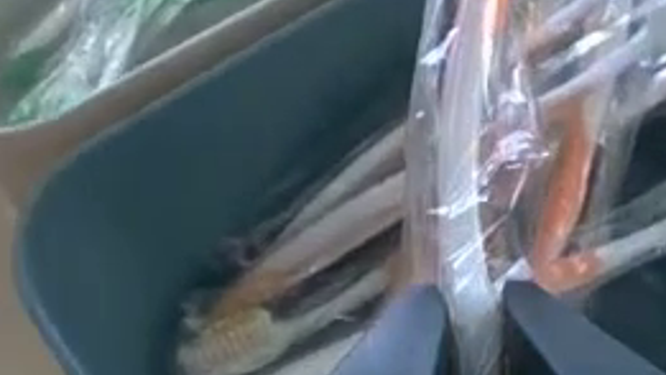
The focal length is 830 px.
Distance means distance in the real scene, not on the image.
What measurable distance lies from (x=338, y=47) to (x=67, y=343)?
0.111 m

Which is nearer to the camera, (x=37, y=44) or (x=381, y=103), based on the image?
(x=381, y=103)

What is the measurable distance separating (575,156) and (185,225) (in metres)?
0.110

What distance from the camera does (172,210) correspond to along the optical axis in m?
0.233

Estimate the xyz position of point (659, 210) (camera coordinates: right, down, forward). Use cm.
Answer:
(8.4, 0.6, 20.6)

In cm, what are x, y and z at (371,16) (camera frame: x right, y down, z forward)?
(1.2, -5.1, 24.7)

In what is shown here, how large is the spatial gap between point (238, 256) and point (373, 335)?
169mm

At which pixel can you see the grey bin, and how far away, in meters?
(121, 264), 0.228 meters

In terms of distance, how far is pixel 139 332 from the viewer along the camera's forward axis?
0.774 feet

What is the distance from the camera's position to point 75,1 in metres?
0.322

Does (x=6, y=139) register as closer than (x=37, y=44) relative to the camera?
Yes

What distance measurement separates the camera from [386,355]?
81 millimetres

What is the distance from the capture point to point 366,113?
0.254 metres

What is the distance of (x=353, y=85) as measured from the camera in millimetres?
251

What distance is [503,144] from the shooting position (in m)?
0.126

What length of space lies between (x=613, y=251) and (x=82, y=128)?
5.56 inches

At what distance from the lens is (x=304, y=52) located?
237mm
